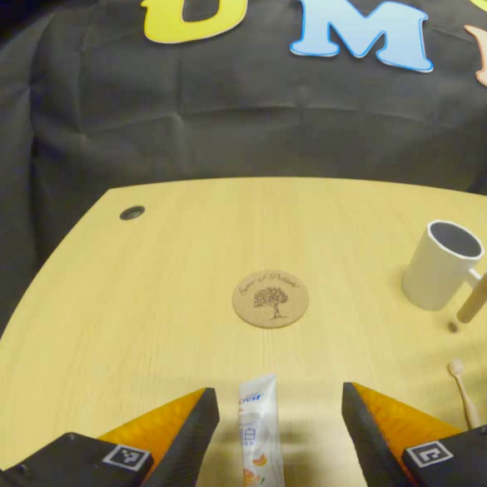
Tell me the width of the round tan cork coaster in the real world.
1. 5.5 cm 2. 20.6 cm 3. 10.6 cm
3.
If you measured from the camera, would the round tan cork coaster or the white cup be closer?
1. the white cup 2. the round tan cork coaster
1.
